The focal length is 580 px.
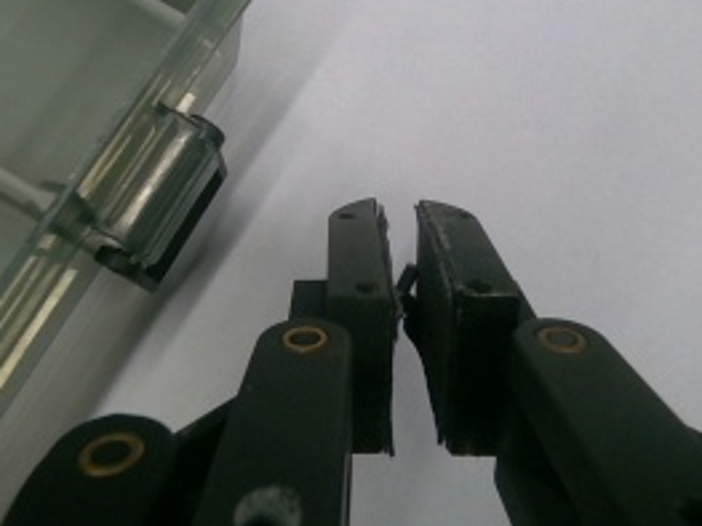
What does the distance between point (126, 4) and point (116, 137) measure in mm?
58

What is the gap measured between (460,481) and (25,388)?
87 mm

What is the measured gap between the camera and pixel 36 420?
10.5 cm

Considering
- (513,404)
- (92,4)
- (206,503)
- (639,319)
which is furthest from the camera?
(639,319)

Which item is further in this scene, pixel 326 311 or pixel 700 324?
pixel 700 324

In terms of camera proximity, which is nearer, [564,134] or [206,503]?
[206,503]

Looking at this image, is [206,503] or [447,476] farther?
[447,476]

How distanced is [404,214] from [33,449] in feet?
0.279

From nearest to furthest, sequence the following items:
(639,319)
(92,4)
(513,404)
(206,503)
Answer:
(206,503)
(513,404)
(92,4)
(639,319)

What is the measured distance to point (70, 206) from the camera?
72 millimetres

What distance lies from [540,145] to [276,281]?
69 millimetres

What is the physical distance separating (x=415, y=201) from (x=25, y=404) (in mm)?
86

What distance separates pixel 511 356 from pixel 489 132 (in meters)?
0.072

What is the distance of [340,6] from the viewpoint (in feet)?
0.422

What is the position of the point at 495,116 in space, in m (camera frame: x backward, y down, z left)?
(-0.133, -0.034, -0.033)

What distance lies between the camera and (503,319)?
0.077m

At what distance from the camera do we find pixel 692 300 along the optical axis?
0.140 metres

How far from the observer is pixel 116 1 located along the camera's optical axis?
11.5 centimetres

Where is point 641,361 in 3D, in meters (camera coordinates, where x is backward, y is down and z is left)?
(-0.135, 0.023, -0.067)

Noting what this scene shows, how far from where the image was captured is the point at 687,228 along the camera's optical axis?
5.58 inches

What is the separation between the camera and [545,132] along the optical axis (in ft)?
0.446

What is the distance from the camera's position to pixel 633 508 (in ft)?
0.164

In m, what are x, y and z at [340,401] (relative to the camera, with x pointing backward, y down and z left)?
(-0.063, 0.015, 0.001)
